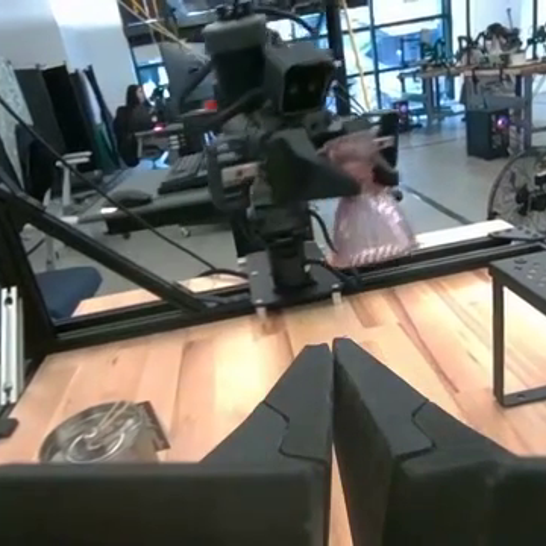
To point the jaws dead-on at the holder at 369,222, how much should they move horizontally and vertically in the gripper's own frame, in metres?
Right by 0.049 metres, then down by 0.033 metres

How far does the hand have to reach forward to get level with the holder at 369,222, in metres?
Roughly 0.254 metres

